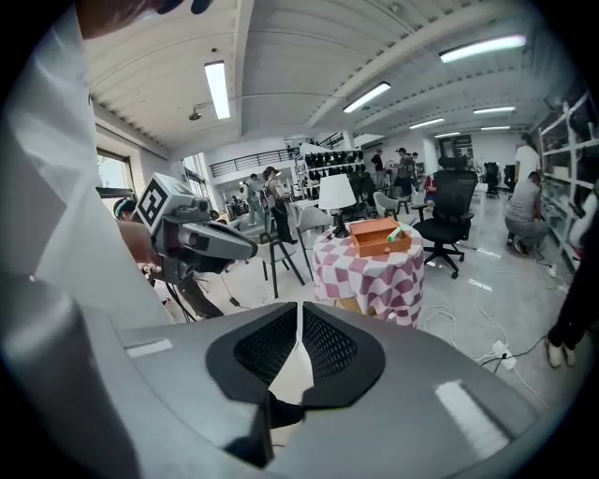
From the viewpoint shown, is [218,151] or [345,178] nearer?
[345,178]

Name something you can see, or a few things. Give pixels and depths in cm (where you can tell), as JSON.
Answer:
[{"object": "round desk", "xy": [370, 275], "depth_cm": 52.7}, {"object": "small package", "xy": [397, 231], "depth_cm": 56.4}, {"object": "open orange container", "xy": [378, 240]}]

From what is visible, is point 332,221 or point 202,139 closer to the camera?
point 332,221

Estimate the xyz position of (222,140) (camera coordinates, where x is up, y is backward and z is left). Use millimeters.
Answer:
(2307, -2817, 1917)

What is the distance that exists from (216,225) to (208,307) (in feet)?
4.79

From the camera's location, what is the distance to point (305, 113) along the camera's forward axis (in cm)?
285.8

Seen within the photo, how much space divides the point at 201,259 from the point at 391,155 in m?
6.30

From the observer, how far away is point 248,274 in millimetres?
2040

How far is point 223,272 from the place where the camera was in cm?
225.4

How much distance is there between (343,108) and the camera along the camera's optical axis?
2.33 meters

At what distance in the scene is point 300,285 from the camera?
1.56 metres

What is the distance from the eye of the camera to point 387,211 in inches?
60.35

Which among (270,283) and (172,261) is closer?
(172,261)

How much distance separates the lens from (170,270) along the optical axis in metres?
0.17

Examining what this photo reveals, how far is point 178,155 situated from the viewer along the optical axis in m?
2.56

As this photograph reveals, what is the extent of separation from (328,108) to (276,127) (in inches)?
56.93

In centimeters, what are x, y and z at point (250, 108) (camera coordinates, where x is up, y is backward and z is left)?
(249.2, -212.5, 98.7)

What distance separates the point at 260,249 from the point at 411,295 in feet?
3.88
